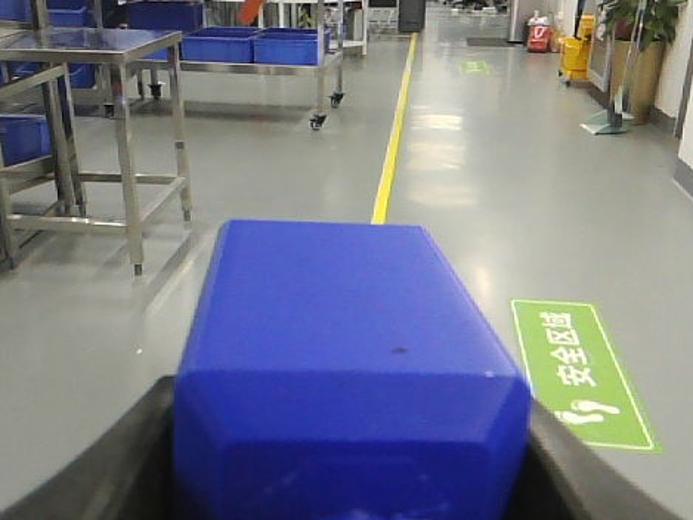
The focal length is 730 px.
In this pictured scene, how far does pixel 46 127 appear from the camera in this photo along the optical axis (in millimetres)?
3014

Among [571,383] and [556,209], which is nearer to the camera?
[571,383]

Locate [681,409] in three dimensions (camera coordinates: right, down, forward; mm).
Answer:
(854, 382, 1886)

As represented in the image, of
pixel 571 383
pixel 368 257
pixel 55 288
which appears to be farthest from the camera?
pixel 55 288

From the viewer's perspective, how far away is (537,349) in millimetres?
2147

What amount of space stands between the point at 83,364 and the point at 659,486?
148.6 centimetres

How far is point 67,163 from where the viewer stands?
9.867 ft

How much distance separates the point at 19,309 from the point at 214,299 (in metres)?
2.452

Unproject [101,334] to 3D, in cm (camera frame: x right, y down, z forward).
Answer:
(-73.2, 22.3, 219.2)

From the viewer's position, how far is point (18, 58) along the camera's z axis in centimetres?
232.2

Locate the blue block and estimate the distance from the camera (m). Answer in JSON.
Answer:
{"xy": [350, 362], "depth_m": 0.093}

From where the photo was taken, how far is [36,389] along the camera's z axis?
1.929 metres

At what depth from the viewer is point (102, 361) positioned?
205.4 cm

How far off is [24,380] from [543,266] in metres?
1.772

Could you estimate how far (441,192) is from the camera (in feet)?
11.406

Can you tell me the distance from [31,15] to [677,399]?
259.1cm

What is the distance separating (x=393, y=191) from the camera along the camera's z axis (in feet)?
11.448

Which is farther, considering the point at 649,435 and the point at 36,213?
the point at 36,213
